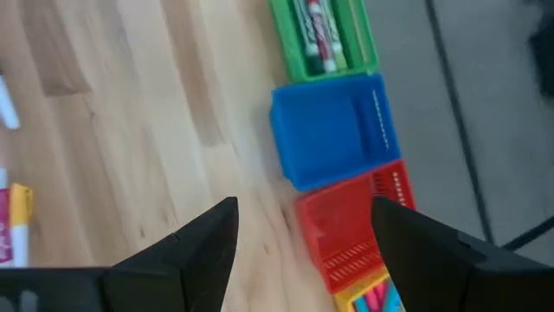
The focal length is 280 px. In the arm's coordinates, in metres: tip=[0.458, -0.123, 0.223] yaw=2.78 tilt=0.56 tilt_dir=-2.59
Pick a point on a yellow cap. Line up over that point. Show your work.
Yellow cap: at (20, 191)
Spot straight below the gripper: (215, 187)
Error right in the picture ≈ -0.179 m
Error up in the picture ≈ -0.002 m
Picture right, in the arm's axes = (cos(yaw), sin(yaw)) = (cos(2.78), sin(2.78)) = (-0.935, 0.354)
Picture up, in the arm's axes = (-sin(yaw), cos(yaw)) = (-0.354, -0.935)
Move = error right × picture right + error up × picture up = -0.179 × (-0.935, 0.354) + (-0.002) × (-0.354, -0.935) = (0.168, -0.061) m
Goal = tip + move = (0.458, -0.123) + (0.168, -0.061) = (0.626, -0.184) m
Distance to move = √(0.168² + (-0.061)²) = 0.179 m
Lined up already (within 0.02 m)? 0.179 ≥ 0.02, so no
